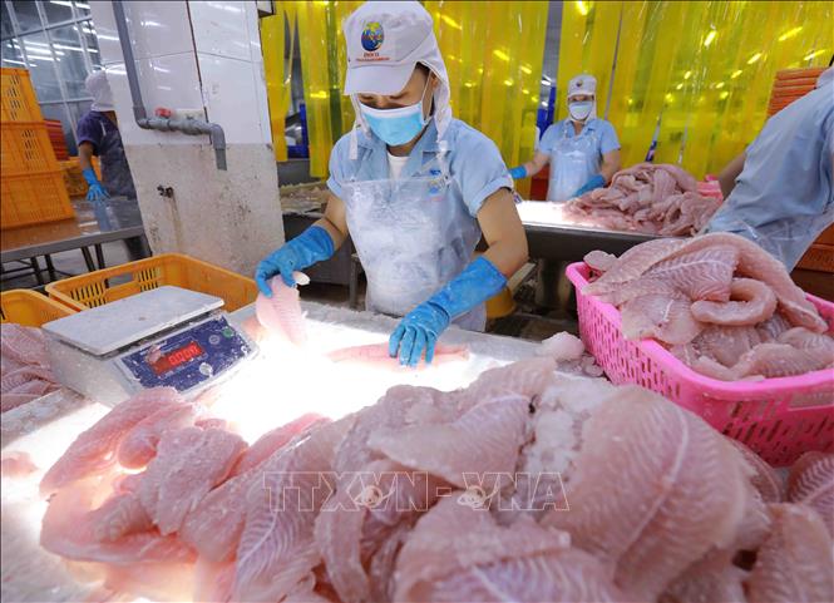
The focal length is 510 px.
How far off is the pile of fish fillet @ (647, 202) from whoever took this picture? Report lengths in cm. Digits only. 204.4
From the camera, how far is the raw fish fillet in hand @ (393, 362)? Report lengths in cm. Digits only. 92.2
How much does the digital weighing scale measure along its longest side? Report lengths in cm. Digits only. 31.7
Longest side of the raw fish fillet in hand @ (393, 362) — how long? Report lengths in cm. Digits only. 25.7
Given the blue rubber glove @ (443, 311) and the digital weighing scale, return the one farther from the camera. blue rubber glove
